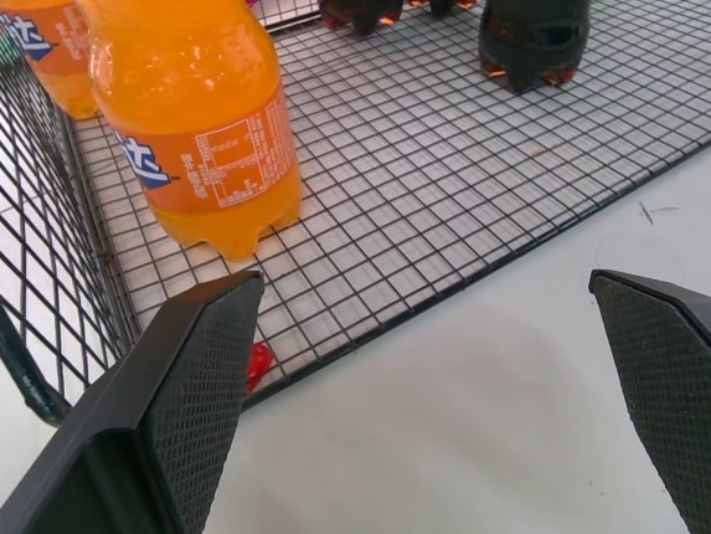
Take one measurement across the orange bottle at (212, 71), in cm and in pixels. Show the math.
Physical size ~ 6.0 cm
Endpoints: (104, 116), (273, 47)
Size in the image = sqrt((273 - 104)**2 + (116 - 47)**2) = 183 px
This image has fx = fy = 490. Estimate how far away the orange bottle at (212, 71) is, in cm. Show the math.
Distance from the camera = focal length * physical size / size in the image = 490 * 6.0 / 183 = 16.1 cm
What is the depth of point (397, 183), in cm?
23.5
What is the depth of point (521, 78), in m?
0.274
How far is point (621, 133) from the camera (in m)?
0.250
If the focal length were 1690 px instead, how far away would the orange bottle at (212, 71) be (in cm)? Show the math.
Distance from the camera = focal length * physical size / size in the image = 1690 * 6.0 / 183 = 55.4 cm
